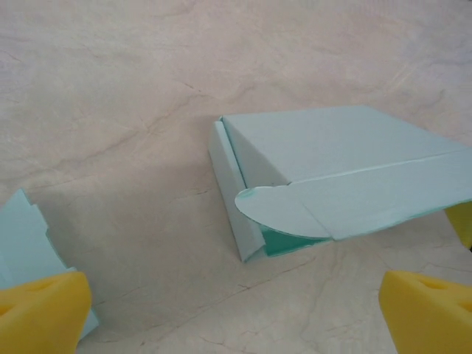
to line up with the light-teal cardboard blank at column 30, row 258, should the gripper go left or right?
left
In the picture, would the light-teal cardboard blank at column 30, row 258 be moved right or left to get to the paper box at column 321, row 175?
right
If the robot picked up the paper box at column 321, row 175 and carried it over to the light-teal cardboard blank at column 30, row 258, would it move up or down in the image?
down
